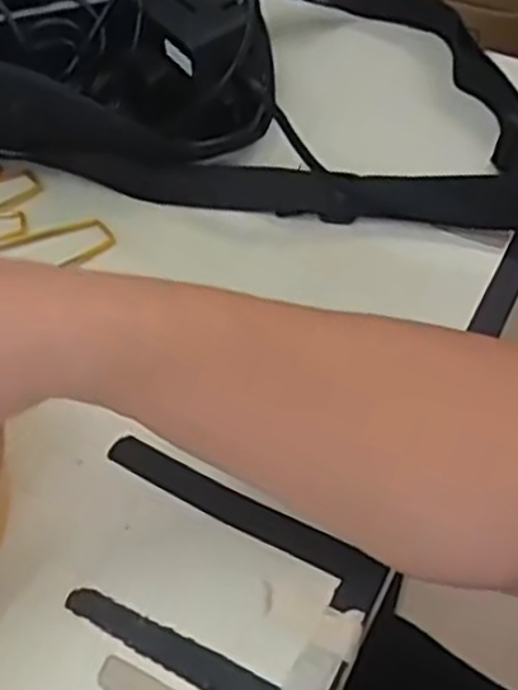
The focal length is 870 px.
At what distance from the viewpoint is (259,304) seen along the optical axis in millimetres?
310

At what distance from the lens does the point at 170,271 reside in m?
0.45

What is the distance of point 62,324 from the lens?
0.881 feet

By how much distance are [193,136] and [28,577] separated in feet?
0.88

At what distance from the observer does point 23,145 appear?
0.49 metres

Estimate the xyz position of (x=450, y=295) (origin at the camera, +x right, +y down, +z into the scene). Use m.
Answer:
(0.097, -0.025, 0.440)

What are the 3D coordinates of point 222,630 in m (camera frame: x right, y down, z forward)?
(-0.014, 0.107, 0.326)

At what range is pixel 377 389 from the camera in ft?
1.02

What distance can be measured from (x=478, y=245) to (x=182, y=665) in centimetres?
25.4

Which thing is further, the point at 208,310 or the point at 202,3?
the point at 202,3

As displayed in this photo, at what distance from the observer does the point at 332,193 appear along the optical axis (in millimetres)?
452

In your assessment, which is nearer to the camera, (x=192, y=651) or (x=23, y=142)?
(x=192, y=651)

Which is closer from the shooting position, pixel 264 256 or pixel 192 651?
pixel 192 651

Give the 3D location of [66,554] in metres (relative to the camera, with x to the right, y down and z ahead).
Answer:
(-0.077, 0.084, 0.348)

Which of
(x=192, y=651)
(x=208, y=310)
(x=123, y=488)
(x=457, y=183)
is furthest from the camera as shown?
(x=457, y=183)

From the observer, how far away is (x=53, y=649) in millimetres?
324

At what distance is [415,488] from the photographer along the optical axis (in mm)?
316

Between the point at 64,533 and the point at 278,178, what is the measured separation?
0.22 meters

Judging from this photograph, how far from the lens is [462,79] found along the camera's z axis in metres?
0.52

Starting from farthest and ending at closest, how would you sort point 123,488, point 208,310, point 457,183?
point 457,183, point 123,488, point 208,310

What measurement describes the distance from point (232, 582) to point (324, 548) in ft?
0.12

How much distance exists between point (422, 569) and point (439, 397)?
0.07 m

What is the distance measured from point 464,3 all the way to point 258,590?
1.43m
